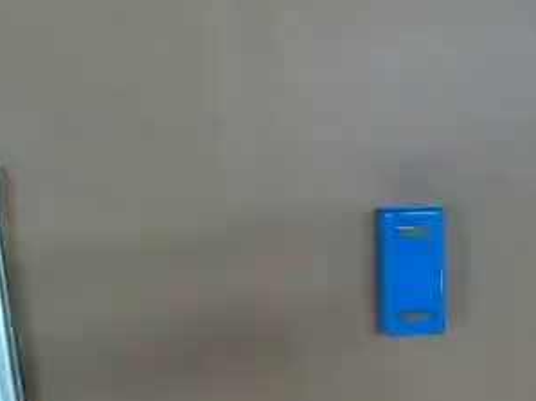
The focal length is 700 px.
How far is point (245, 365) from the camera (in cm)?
62.6
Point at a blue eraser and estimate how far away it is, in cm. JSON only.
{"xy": [410, 232], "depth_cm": 58.4}
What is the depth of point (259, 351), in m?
0.625
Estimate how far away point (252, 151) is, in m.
0.608
